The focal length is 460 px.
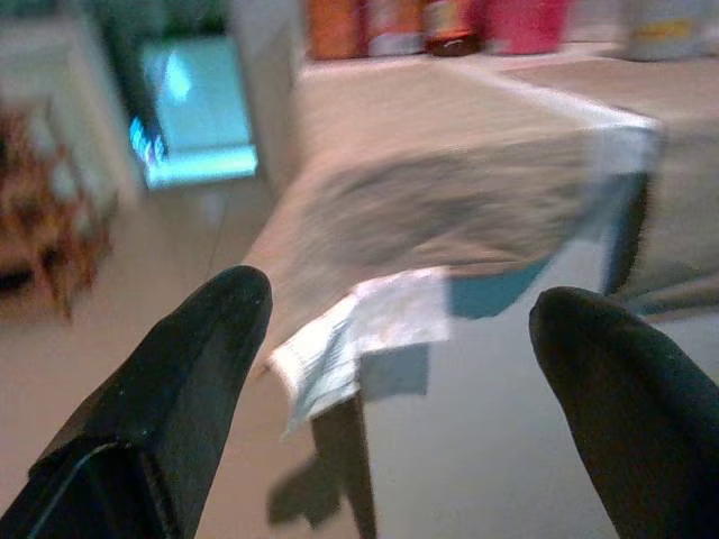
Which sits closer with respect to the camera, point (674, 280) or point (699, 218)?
point (699, 218)

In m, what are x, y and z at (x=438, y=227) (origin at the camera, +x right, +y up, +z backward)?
(0.049, 0.027, -0.295)

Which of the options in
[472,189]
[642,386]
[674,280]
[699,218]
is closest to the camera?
[642,386]

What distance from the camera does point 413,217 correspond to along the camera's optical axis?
0.942 feet

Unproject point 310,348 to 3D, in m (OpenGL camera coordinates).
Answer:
(-0.030, -0.045, -0.258)

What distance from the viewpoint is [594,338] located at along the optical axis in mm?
79

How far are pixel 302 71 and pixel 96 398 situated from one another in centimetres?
60.2

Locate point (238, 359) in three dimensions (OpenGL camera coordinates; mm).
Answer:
(-24, -18, -88)

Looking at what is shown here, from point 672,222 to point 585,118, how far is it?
0.102m

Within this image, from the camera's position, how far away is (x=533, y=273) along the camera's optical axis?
363mm

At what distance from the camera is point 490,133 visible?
0.920ft

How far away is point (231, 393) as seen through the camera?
0.283 feet

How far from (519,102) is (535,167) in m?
0.090

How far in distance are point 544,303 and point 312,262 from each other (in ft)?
0.603

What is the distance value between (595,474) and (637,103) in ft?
1.065

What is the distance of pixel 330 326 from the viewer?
0.277 metres

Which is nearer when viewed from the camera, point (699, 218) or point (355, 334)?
point (355, 334)

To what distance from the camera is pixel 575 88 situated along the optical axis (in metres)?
0.386

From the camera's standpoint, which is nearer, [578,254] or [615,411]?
[615,411]

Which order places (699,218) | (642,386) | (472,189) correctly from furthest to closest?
1. (699,218)
2. (472,189)
3. (642,386)

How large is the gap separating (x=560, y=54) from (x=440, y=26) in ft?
0.516

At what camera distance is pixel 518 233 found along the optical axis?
31.0 centimetres

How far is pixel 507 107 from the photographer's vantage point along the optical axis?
33.8 cm
